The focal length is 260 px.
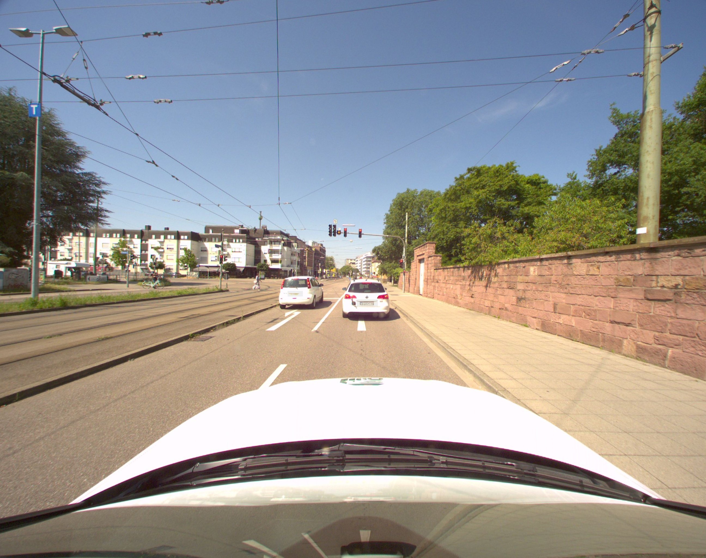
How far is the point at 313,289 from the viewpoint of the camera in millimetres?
12899

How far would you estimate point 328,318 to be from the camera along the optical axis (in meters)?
9.70

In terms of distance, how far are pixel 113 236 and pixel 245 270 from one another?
35.7 metres

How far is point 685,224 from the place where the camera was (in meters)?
16.2

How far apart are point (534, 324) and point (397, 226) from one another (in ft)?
104

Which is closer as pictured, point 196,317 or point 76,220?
point 196,317

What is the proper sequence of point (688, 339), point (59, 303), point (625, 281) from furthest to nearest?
point (59, 303) > point (625, 281) > point (688, 339)

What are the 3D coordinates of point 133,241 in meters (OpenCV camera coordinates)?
(-61.49, -9.71, 72.35)

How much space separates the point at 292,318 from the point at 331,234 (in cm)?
1586

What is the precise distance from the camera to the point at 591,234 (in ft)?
27.1

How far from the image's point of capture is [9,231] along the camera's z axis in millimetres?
25899

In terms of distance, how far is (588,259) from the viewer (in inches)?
214

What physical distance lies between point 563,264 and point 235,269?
75905mm

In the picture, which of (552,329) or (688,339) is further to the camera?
(552,329)

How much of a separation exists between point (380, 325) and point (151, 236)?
3415 inches

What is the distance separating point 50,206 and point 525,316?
43.1 meters

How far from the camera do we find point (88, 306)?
10.9 meters

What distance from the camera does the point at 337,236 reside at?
25122 millimetres

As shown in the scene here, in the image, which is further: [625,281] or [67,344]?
[67,344]

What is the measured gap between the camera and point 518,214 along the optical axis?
2100 centimetres

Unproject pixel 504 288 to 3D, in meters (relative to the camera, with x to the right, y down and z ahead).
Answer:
(4.79, 0.34, 8.64)

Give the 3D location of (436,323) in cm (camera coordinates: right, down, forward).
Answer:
(240, 137, 802)

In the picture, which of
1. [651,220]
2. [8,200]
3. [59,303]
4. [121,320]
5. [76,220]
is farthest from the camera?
[76,220]
